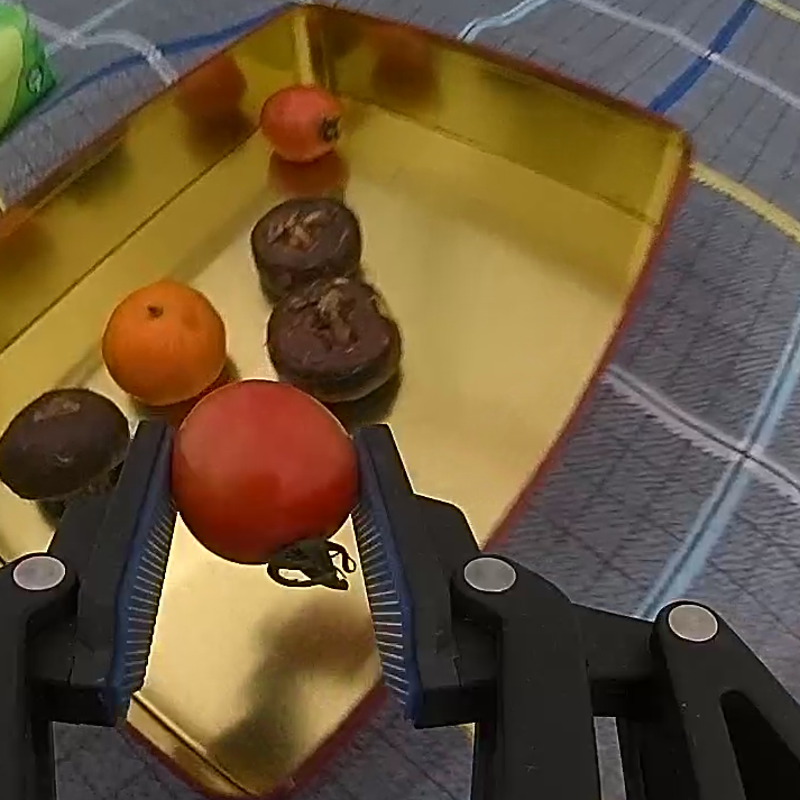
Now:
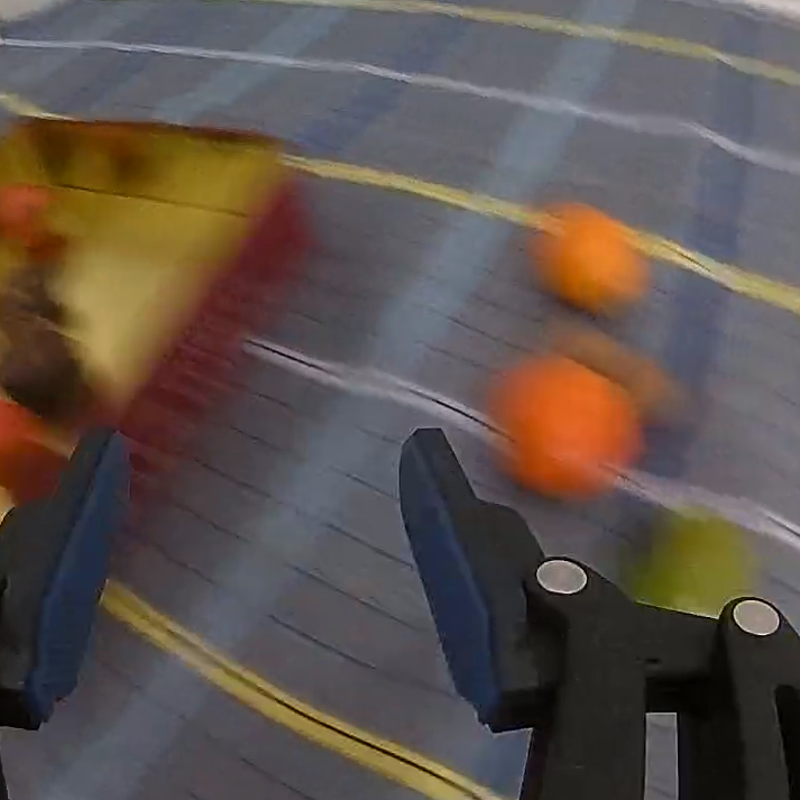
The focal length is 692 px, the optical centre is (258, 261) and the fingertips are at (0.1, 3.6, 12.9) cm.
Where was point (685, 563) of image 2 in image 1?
out of view
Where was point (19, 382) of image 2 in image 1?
[316, 365]
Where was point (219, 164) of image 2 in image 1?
[578, 125]
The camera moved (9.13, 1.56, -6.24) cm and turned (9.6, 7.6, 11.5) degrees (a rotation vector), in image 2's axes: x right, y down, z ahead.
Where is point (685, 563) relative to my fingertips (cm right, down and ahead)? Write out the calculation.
Match in image 1: out of view, so can't triangulate
Depth by eye ~ 13.8 cm
Right of the camera ~ 10.8 cm
Down from the camera ~ 7.6 cm
From the fingertips = (right, down, depth) - fingertips = (10.8, 7.6, 13.8) - (0.1, 3.6, 12.9) = (10.7, 4.0, 0.9) cm
If I closed now, would that point be between the fingertips? no
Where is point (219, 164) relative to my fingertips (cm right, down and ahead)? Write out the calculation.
Match in image 1: (578, 125)
Lens distortion: too large to triangulate
Depth by eye ~ 31.4 cm
Right of the camera = (x - centre x) * depth / focal length = (219 - 258) * 31.4 / 692 = -1.8 cm
Down from the camera = (y - centre y) * depth / focal length = (164 - 261) * 31.4 / 692 = -4.4 cm
From the fingertips = (right, down, depth) - fingertips = (-1.8, -4.4, 31.4) - (0.1, 3.6, 12.9) = (-1.9, -8.0, 18.5) cm
If I closed now, would that point be between the fingertips? no
